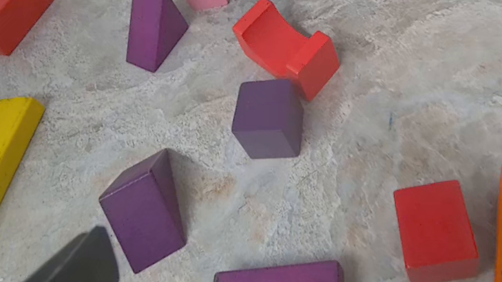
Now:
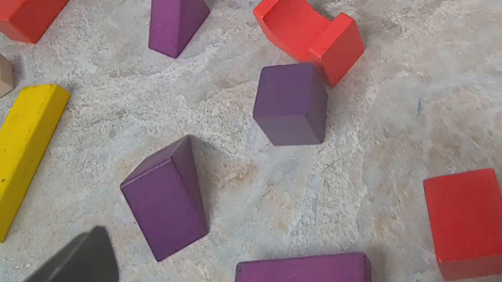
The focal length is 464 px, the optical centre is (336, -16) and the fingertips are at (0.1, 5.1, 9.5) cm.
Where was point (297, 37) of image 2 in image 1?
[275, 53]
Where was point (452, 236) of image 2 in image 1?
[420, 244]
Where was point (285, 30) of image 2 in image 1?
[263, 46]
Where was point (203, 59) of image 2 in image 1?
[181, 73]
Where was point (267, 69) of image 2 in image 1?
[246, 84]
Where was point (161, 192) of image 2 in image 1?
[140, 204]
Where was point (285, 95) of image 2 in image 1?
[263, 109]
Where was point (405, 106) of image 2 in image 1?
[378, 120]
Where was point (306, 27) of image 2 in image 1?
[284, 44]
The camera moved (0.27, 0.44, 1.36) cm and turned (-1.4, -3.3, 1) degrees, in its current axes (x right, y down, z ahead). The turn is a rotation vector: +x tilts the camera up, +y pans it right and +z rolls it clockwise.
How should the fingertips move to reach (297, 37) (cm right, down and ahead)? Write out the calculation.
Same point in image 1: (275, 53)
Lens distortion: small
With the camera's turn undone = (275, 53) rotated by (1.4, 3.3, -1) degrees = (303, 42)
Shift in x = 303 - 297 = 6 px, too small to triangulate
Depth ≈ 28.4 cm
Right of the camera ≈ -2.4 cm
Down from the camera ≈ 3.0 cm
Offset = (right, down, depth) - fingertips = (-2.4, 3.0, 28.4) - (0.1, 5.1, 9.5) = (-2.5, -2.1, 18.9) cm
Would closing now pinch that exact spot? no
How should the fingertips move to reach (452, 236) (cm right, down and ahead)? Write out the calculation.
Same point in image 1: (420, 244)
Lens distortion: small
With the camera's turn undone = (420, 244) rotated by (1.4, 3.3, -1) degrees = (451, 231)
Shift in y = 231 - 236 = -5 px, too small to triangulate
Depth ≈ 18.0 cm
Right of the camera ≈ 4.5 cm
Down from the camera ≈ 9.1 cm
Offset = (right, down, depth) - fingertips = (4.5, 9.1, 18.0) - (0.1, 5.1, 9.5) = (4.4, 4.0, 8.5) cm
Would closing now pinch that exact spot? no
